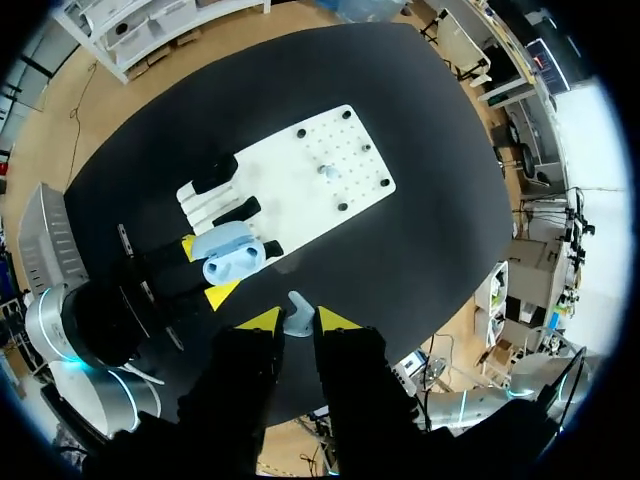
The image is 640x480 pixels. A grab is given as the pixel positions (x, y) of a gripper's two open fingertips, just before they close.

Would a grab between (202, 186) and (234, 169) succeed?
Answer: No

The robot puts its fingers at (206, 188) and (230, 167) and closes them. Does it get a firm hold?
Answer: No

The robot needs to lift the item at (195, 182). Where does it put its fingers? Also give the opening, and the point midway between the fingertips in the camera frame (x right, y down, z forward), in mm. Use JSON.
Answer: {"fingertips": [[210, 163], [226, 193]], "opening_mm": 49, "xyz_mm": [-118, -73, 257]}

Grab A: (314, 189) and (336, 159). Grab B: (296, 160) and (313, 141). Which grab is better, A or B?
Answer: A

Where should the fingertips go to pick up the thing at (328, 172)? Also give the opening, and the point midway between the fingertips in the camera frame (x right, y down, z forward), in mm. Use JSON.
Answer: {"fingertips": [[320, 185], [332, 164]], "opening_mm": 35, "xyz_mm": [27, -80, 283]}

